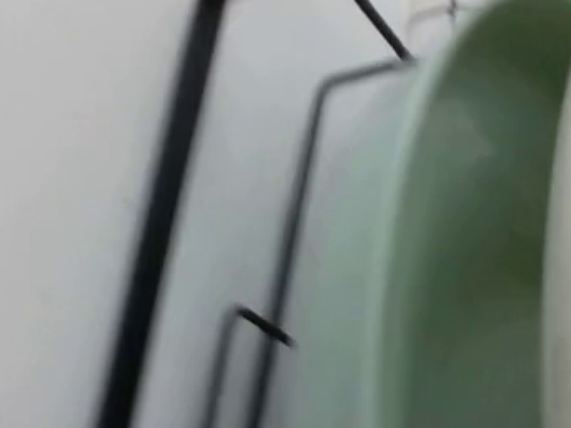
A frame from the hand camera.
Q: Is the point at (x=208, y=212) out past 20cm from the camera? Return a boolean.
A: true
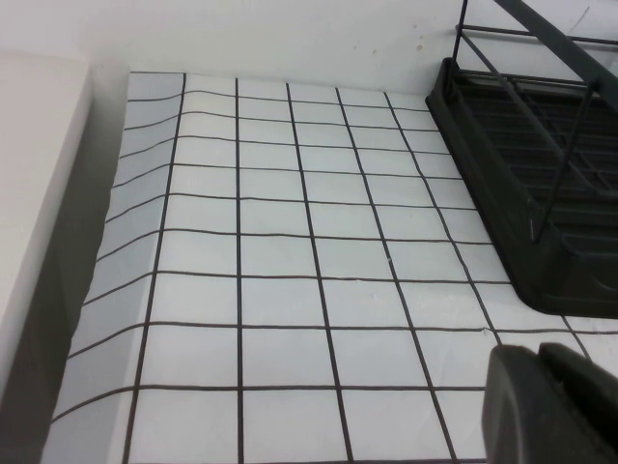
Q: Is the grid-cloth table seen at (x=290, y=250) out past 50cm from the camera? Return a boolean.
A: false
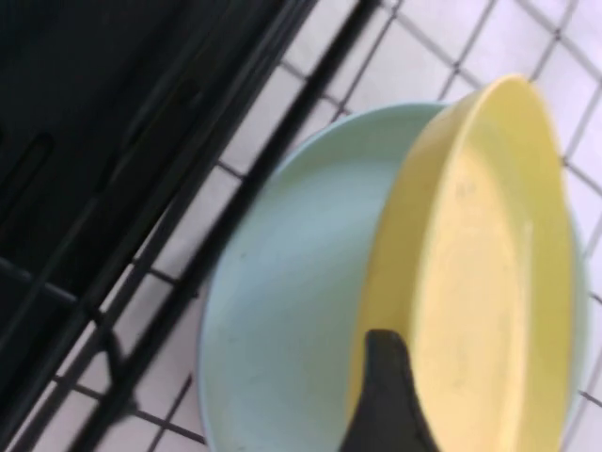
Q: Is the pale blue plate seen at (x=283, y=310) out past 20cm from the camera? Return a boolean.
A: true
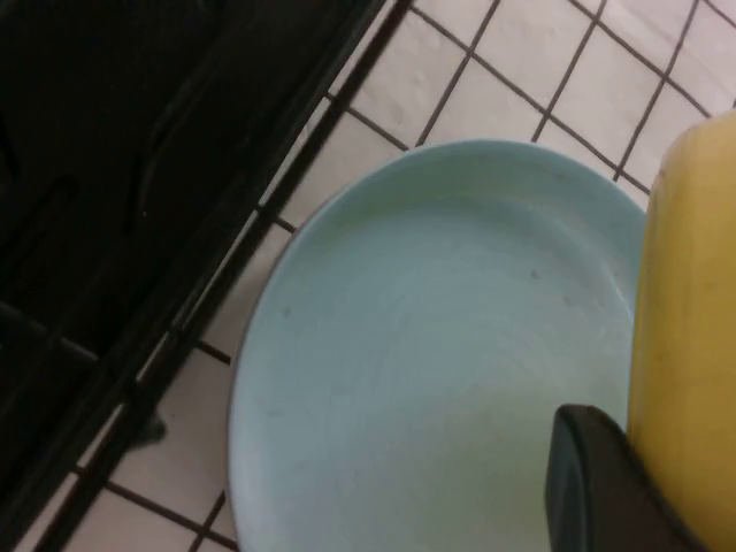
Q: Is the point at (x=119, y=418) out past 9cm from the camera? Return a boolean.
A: true
